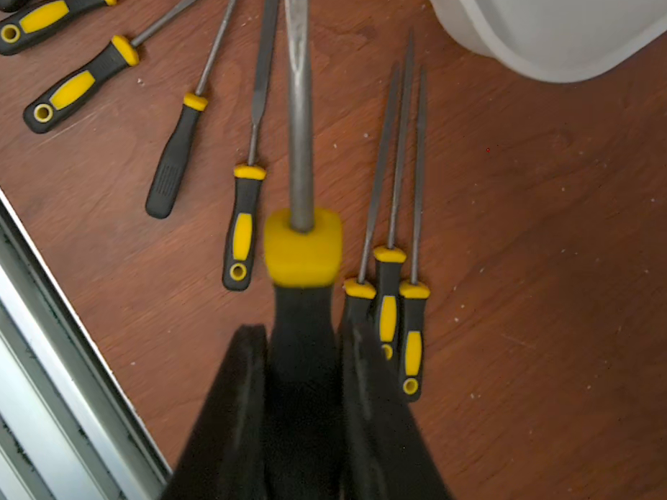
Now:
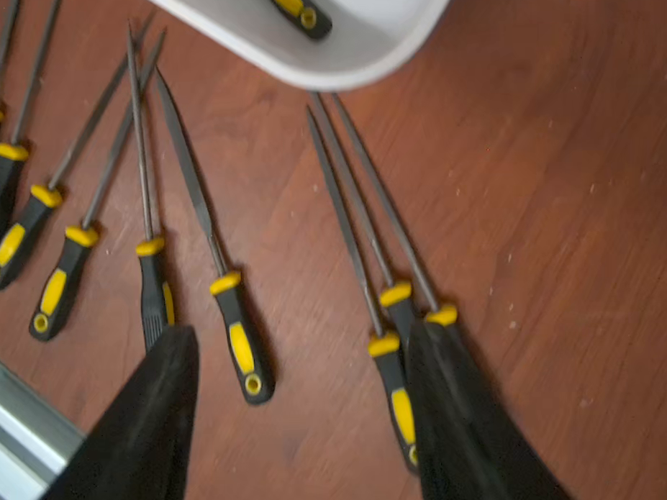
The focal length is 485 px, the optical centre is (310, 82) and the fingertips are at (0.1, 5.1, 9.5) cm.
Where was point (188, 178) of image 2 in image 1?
[260, 60]
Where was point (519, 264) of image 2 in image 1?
[485, 278]
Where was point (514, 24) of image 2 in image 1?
[583, 99]
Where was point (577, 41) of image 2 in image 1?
[614, 140]
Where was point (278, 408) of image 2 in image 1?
[238, 298]
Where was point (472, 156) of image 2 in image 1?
[498, 180]
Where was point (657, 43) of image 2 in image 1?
[659, 174]
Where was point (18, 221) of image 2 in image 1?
out of view
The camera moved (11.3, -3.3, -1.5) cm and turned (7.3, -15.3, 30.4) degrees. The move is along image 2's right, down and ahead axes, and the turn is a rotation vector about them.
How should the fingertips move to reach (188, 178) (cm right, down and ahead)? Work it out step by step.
Same point in image 1: (260, 60)
Lens distortion: small
Without the rotation = (260, 60) rotated by (-7.3, 15.3, -30.4) degrees = (397, 114)
Parallax in x = 397 − 188 = 209 px
Pixels from centre = 397 − 310 = 87 px
Depth = (focal length × move right − pixels from centre × move ahead) ÷ parallax = (485 × 11.3 − 87 × (-1.5)) ÷ 209 = (5480.5 − (-130.5)) ÷ 209 = 5611 ÷ 209 = 26.8 cm
Right of the camera ≈ -6.8 cm
Down from the camera ≈ 5.0 cm
Offset = (right, down, depth) − fingertips = (-6.8, 5.0, 26.8) − (0.1, 5.1, 9.5) = (-6.9, -0.1, 17.3) cm
If I closed now, would that point be between the fingertips? no
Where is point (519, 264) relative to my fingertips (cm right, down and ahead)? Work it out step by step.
Same point in image 1: (485, 278)
Lens distortion: small
Without the rotation = (485, 278) rotated by (-7.3, 15.3, -30.4) degrees = (780, 209)
Parallax in x = 780 − 519 = 261 px
Pixels from centre = 780 − 310 = 470 px
Depth = (focal length × move right − pixels from centre × move ahead) ÷ parallax = (485 × 11.3 − 470 × (-1.5)) ÷ 261 = (5480.5 − (-705)) ÷ 261 = 6185.5 ÷ 261 = 23.7 cm
Right of the camera ≈ 10.3 cm
Down from the camera ≈ 8.3 cm
Offset = (right, down, depth) − fingertips = (10.3, 8.3, 23.7) − (0.1, 5.1, 9.5) = (10.2, 3.2, 14.2) cm
If I closed now, would that point be between the fingertips? no
